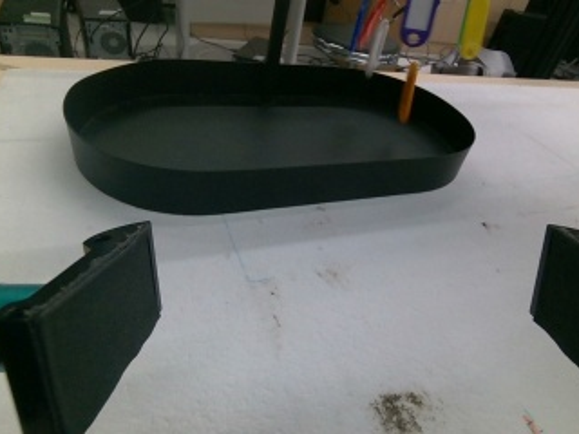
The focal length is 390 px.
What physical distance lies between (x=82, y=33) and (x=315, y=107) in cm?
155.9

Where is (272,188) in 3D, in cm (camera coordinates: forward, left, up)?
(23.8, 1.0, 1.7)

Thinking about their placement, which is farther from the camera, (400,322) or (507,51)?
(507,51)

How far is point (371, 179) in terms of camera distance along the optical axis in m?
0.264

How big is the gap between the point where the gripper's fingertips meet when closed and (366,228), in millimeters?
146

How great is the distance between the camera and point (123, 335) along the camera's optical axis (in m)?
0.073

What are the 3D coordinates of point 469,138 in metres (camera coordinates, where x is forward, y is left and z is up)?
(0.324, -0.152, 0.067)

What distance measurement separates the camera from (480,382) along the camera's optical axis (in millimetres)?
173

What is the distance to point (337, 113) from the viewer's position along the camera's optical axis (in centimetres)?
38.5

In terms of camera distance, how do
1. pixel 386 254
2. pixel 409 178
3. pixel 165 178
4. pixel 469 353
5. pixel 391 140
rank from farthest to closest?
pixel 391 140 > pixel 409 178 > pixel 386 254 > pixel 165 178 > pixel 469 353

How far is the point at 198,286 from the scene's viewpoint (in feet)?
0.629

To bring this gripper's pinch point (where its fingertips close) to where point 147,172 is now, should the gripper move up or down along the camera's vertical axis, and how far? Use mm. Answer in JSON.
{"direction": "up", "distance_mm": 30}

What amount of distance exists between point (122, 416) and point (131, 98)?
0.875 feet

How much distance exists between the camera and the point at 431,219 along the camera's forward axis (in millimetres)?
277

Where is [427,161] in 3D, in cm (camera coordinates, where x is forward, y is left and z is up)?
(26.9, -9.7, 3.8)

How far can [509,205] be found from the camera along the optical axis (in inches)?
12.46

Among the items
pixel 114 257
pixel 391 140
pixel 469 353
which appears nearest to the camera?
pixel 114 257

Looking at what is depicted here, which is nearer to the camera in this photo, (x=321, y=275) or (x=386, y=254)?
(x=321, y=275)

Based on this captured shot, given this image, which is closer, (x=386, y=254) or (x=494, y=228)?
(x=386, y=254)

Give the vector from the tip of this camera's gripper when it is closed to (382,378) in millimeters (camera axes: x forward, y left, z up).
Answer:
(55, -25, -63)

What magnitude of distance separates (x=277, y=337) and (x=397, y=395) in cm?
5.6

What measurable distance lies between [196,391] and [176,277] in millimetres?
60

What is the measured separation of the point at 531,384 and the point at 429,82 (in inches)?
20.43

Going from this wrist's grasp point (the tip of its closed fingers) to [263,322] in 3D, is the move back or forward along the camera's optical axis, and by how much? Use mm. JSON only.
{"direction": "forward", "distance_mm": 68}

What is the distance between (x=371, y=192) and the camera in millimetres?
274

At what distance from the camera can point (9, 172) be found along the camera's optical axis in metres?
0.238

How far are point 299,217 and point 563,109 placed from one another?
1.971 feet
